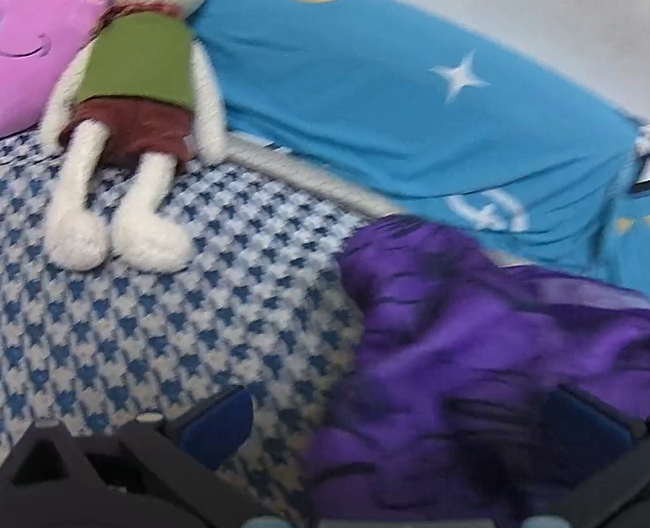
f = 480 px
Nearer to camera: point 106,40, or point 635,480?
Point 635,480, I think.

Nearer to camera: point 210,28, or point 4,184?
Point 4,184, I think.

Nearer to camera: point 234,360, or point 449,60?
Point 234,360, I think.

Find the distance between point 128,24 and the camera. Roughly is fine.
Around 345 mm.

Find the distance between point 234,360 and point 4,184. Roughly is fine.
About 242 mm.

